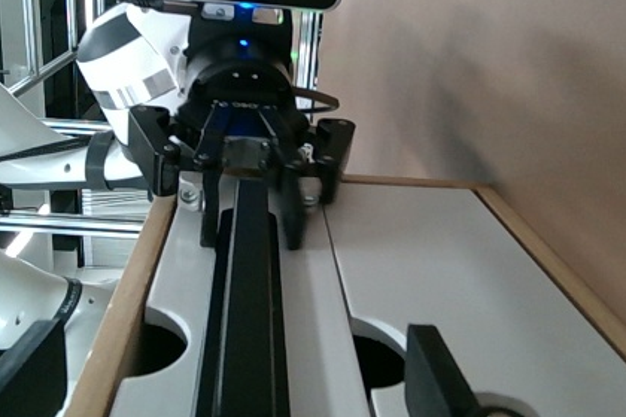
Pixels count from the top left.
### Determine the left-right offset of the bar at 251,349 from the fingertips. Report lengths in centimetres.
Right by 0.3 cm.

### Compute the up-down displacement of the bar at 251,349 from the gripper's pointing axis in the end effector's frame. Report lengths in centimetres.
Down by 0.4 cm.

